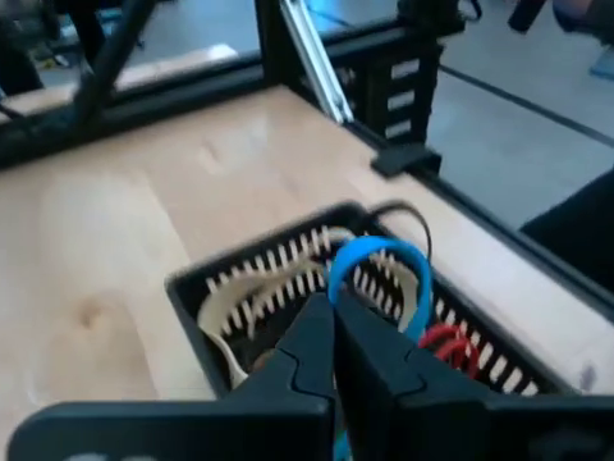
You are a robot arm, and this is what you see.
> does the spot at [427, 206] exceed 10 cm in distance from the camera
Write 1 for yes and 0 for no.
1
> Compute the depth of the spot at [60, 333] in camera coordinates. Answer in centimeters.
23.7 cm
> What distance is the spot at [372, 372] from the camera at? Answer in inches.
2.7 in
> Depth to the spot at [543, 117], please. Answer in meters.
1.915 m
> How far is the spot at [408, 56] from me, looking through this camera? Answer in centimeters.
53.3 cm
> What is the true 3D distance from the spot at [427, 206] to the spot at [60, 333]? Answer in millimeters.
257 mm
